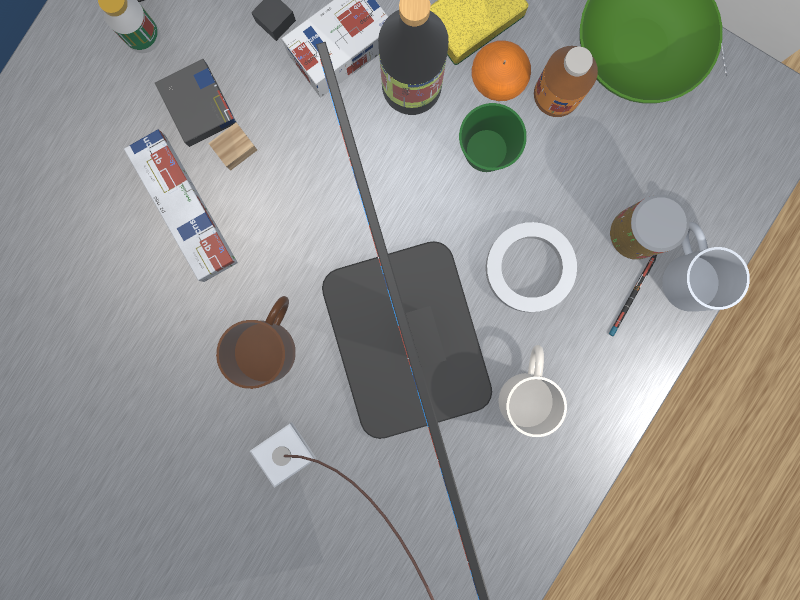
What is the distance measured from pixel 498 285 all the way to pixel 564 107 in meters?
0.23

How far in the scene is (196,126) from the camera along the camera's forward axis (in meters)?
1.20

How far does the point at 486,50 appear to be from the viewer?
3.852 ft

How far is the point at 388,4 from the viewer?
1234 mm

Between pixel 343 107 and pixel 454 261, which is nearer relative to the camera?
pixel 343 107

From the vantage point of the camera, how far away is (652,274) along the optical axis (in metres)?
1.22

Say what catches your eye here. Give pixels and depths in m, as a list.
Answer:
- box (180, 206): 1.187 m

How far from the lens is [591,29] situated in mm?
1211

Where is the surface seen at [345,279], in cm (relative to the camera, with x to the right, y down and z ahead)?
(-6.8, -2.6, 121.2)

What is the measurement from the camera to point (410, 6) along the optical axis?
929 mm

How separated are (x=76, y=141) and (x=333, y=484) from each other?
1.776ft

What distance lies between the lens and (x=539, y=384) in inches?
47.76

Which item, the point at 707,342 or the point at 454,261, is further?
the point at 707,342

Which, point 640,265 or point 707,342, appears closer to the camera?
point 640,265

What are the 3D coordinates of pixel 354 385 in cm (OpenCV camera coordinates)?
(-5.7, 10.6, 120.8)

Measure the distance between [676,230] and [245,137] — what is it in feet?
1.73

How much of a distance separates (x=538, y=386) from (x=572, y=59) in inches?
15.73

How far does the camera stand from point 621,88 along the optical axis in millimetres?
1210
